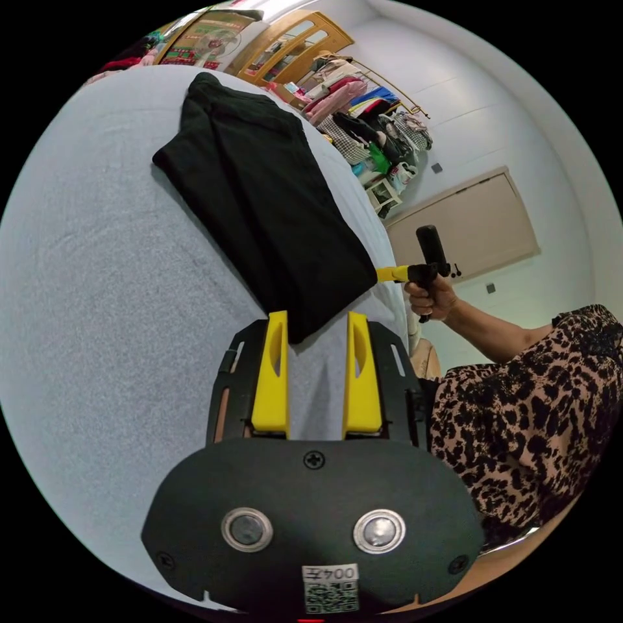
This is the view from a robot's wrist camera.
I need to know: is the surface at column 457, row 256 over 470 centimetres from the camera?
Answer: No
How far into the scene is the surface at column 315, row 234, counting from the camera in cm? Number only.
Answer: 29.9
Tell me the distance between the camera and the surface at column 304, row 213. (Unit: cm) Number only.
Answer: 29.3
